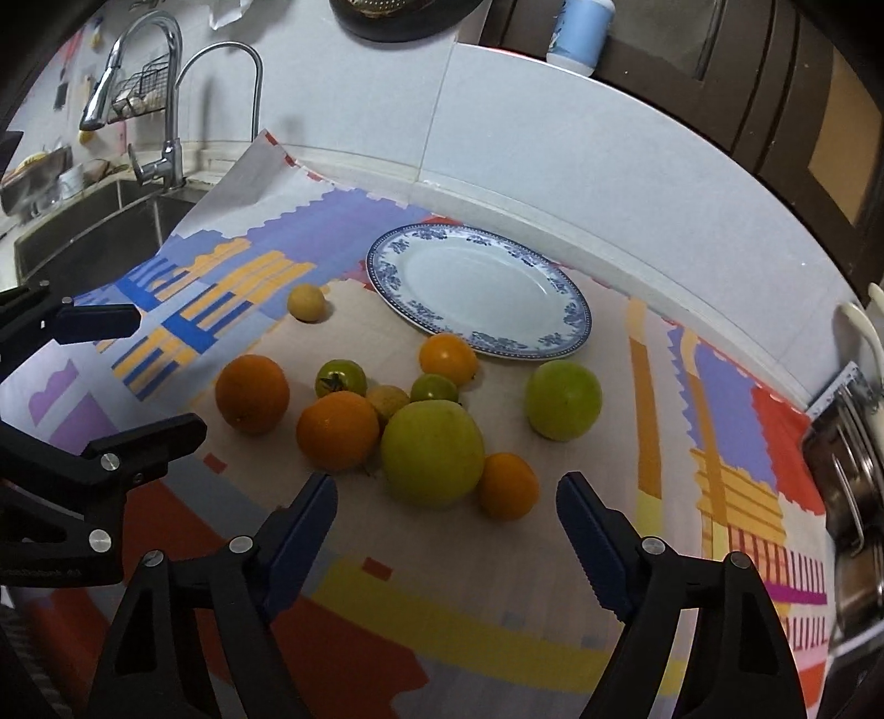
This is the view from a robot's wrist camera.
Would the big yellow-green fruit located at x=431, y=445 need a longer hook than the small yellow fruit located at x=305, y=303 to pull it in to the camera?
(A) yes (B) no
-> B
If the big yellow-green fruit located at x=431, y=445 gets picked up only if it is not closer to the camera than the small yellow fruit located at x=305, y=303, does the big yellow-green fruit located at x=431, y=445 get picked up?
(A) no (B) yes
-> A
